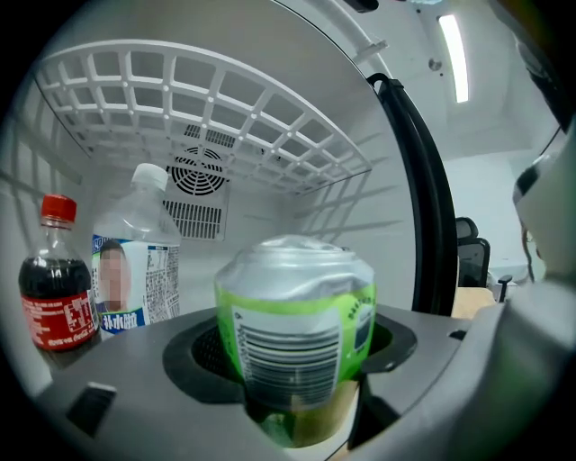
farther one between pixel (300,140) and pixel (194,333) ... Pixel (300,140).
pixel (197,204) depth ... 17 cm.
camera-to-pixel (389,141) distance ... 13 cm.
measured distance pixel (197,204) to pixel (197,180) ... 3 cm.
pixel (313,221) distance from pixel (194,333) ... 20 cm.
camera depth of pixel (197,180) ... 16 cm.
